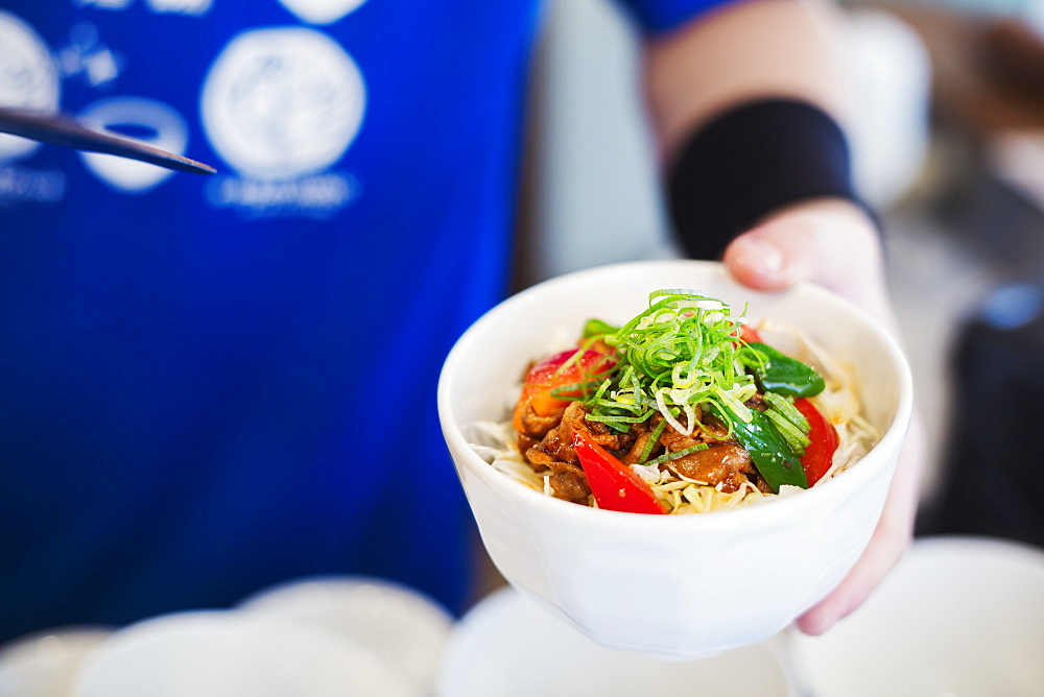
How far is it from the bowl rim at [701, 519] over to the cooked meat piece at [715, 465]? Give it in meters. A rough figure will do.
0.04 m
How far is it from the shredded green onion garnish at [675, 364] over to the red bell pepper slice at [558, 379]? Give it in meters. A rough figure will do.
0.04 m
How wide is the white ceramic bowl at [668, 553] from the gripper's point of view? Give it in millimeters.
123 mm
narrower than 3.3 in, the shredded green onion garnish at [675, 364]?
yes
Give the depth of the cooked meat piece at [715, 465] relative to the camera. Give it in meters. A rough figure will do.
0.33 m
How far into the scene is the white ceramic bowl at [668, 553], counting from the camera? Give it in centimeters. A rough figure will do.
29 cm
